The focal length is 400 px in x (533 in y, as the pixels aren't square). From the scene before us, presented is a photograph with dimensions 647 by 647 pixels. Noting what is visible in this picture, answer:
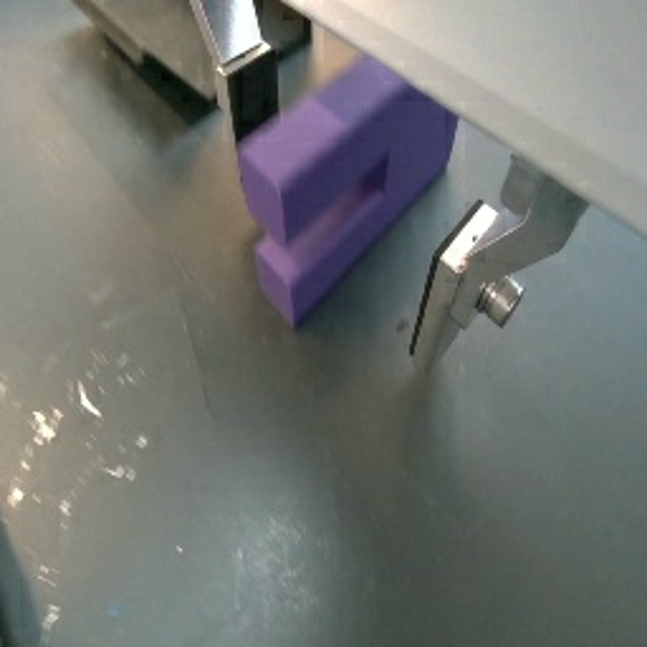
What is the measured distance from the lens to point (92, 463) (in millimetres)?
131

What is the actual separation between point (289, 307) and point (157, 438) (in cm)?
5.7

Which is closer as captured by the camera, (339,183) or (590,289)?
(339,183)

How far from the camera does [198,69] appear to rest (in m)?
0.218

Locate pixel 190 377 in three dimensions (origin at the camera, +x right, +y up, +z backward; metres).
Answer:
(-0.046, -0.015, -0.144)

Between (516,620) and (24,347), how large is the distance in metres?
0.183

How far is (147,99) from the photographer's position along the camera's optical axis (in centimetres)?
21.9

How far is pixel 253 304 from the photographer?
0.157 m

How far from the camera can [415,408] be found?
0.136 meters

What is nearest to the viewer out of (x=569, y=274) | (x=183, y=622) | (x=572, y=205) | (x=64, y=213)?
(x=572, y=205)

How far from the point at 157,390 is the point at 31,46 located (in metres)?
0.220

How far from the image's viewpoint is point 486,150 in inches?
7.55

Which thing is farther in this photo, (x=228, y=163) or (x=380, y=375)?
(x=228, y=163)

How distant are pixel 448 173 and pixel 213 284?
11.5cm

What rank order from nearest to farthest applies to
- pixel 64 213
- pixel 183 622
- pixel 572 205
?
1. pixel 572 205
2. pixel 183 622
3. pixel 64 213

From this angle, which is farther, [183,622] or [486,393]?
[486,393]

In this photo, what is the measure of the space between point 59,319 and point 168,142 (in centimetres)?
8.6

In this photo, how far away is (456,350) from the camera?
0.145 m

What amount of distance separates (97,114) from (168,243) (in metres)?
0.091

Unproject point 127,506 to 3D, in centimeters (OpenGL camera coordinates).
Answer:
(-6.0, -4.4, -12.5)

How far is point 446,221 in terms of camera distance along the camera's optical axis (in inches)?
6.80

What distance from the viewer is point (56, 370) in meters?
0.147

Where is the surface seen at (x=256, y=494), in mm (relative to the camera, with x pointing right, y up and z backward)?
(-19, -41, -125)
